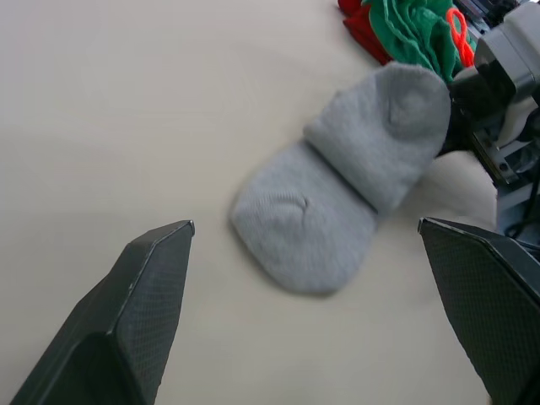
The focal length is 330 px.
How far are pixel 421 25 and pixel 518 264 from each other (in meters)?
0.38

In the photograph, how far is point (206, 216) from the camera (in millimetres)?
149

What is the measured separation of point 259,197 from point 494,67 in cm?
15.5

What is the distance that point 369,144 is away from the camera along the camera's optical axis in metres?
0.20

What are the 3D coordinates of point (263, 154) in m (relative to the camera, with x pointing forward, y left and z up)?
(0.182, 0.004, 0.026)

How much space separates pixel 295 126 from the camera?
208 mm

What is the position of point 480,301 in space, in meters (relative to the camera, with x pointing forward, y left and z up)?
(0.071, -0.046, -0.022)

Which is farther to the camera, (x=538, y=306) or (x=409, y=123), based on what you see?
(x=409, y=123)

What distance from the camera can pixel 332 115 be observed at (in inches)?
7.99

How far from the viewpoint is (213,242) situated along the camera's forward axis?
145 millimetres

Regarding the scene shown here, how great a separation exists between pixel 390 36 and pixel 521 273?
13.84 inches

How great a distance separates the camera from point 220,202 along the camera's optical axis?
0.511ft

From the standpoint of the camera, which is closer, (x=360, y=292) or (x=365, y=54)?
(x=360, y=292)

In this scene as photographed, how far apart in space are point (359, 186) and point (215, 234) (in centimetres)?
10.0

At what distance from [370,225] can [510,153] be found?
12.8cm

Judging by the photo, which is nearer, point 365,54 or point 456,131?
point 456,131

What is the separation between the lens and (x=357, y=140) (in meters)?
0.20

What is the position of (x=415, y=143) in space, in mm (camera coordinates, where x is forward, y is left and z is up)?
(211, -93, 37)

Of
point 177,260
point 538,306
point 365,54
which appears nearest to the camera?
point 538,306

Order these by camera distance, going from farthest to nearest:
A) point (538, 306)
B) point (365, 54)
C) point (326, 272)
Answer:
point (365, 54), point (326, 272), point (538, 306)

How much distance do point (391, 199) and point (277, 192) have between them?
7.7 cm

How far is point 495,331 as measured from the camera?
67 millimetres

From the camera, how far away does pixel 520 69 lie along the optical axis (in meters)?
0.18
